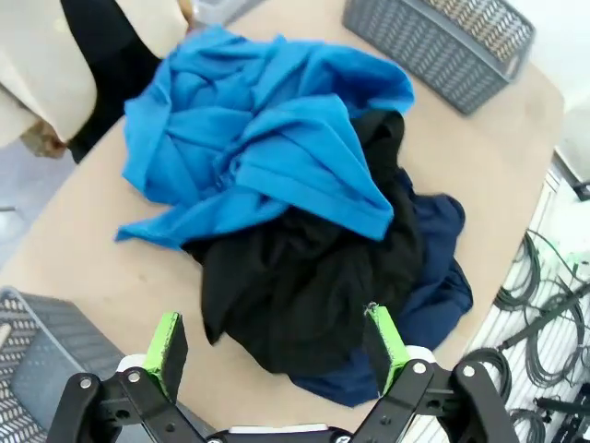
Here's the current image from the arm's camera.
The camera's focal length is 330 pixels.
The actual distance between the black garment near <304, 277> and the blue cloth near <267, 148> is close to 13 centimeters.
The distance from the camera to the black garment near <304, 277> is 32 centimeters.
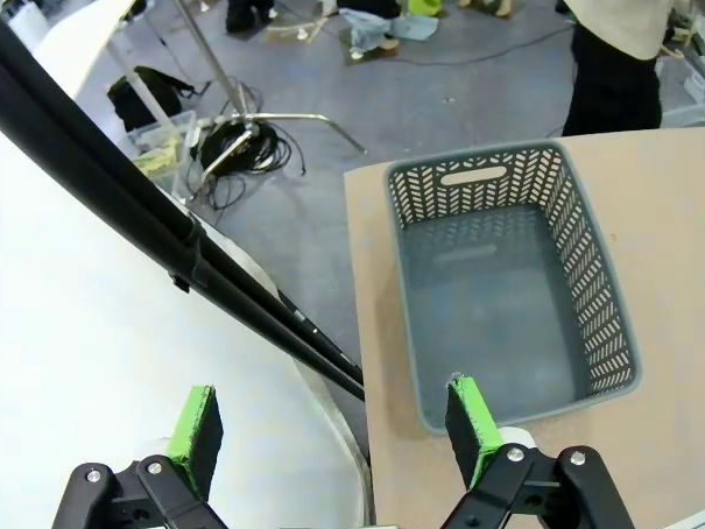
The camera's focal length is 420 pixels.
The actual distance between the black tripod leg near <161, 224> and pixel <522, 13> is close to 254 centimeters.
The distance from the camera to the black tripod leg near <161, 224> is 30 centimeters.
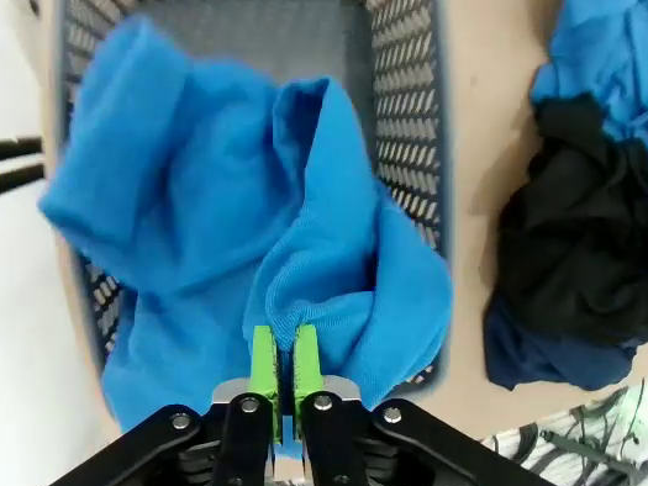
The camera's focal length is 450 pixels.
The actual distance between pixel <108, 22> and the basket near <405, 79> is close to 21 centimeters.
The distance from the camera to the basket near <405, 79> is 29 centimeters.
